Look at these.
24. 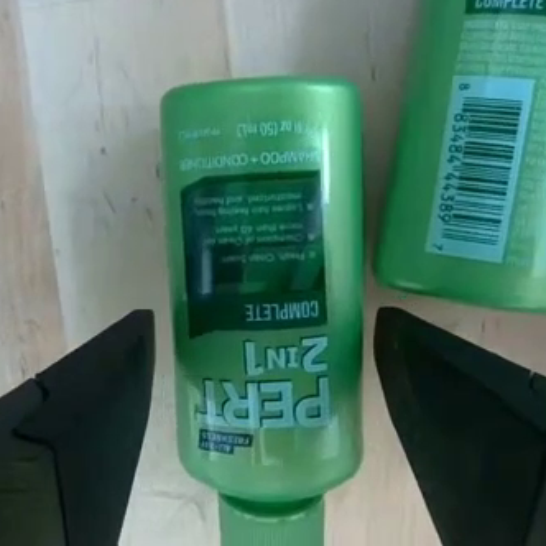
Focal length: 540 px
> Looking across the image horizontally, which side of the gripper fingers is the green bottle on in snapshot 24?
right
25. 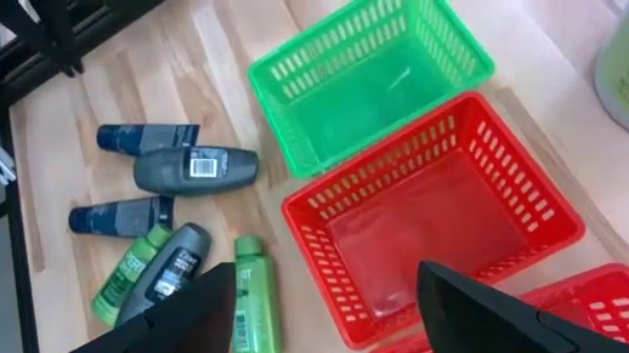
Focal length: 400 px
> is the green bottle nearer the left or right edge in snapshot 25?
left
